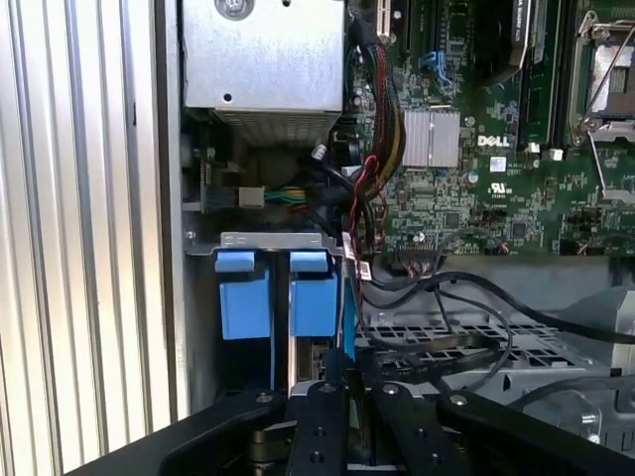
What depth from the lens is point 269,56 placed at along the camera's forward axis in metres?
0.152

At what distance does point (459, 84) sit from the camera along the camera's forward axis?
303 millimetres

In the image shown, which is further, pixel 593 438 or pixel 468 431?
pixel 593 438

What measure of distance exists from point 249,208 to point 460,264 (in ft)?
0.656

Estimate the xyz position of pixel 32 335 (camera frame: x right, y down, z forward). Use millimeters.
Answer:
(-226, 74, 309)

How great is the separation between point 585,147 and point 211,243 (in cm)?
31.4

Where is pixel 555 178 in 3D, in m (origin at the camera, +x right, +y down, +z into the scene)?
(0.196, -0.053, 0.321)

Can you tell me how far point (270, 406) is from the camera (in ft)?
0.325

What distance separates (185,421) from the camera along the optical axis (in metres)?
0.091

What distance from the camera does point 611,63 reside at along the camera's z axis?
310 mm

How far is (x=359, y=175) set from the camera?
0.824 feet

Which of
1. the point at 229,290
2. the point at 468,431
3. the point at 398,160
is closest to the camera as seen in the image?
the point at 468,431

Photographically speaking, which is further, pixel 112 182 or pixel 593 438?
pixel 112 182

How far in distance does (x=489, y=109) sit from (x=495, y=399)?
0.215 meters

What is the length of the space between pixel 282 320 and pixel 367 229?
0.100 metres

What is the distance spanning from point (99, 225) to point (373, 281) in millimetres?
220

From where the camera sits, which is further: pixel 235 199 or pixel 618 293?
pixel 618 293

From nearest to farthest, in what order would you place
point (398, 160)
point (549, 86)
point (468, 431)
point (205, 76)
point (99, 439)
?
point (468, 431), point (205, 76), point (398, 160), point (549, 86), point (99, 439)

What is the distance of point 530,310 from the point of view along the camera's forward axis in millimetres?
320

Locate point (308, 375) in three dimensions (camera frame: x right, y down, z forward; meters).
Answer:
(-0.004, 0.062, 0.186)

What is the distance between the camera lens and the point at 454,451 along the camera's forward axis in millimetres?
77

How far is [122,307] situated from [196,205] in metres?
0.186

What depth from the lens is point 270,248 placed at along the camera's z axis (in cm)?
17.2
